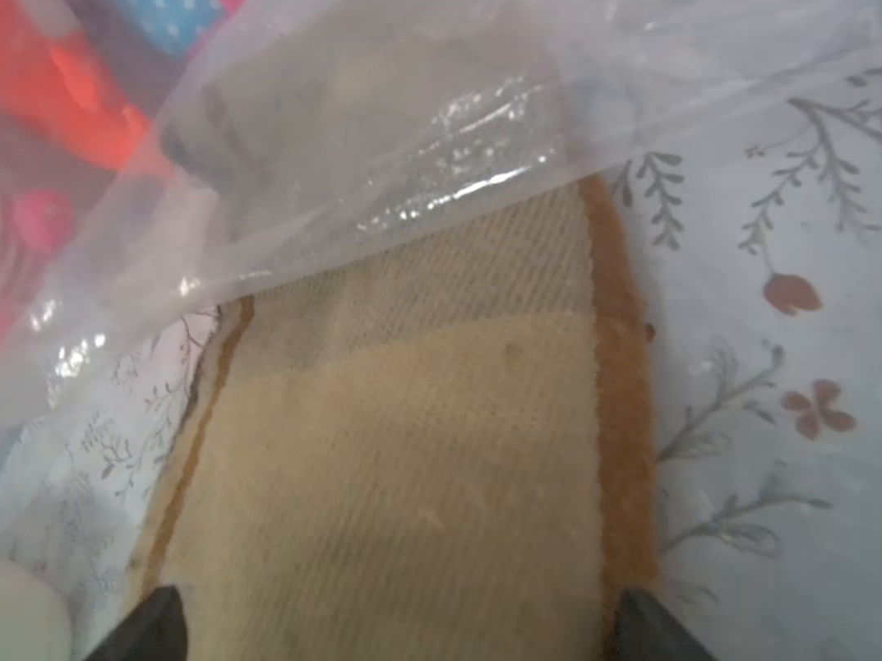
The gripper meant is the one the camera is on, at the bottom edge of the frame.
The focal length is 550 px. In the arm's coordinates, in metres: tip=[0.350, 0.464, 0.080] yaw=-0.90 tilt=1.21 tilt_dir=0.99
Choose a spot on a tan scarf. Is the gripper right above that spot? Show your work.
Tan scarf: at (385, 466)
Where the gripper would land: (548, 659)
Gap right in the image: about -0.016 m
Gap up in the image: about 0.034 m
Image right, in the arm's axes = (cos(yaw), sin(yaw)) = (cos(-0.90), sin(-0.90)) = (0.622, -0.783)
Image up, in the arm's axes = (-sin(yaw), cos(yaw)) = (0.783, 0.622)
Move = gap right * image right + gap up * image up = -0.016 * (0.622, -0.783) + 0.034 * (0.783, 0.622) = (0.017, 0.034) m
New position = tip + move = (0.350, 0.464) + (0.017, 0.034) = (0.367, 0.498) m
Length of the move = sqrt(0.017^2 + 0.034^2) = 0.038 m
Lined up (within 0.02 m)? 0.038 >= 0.02, so no
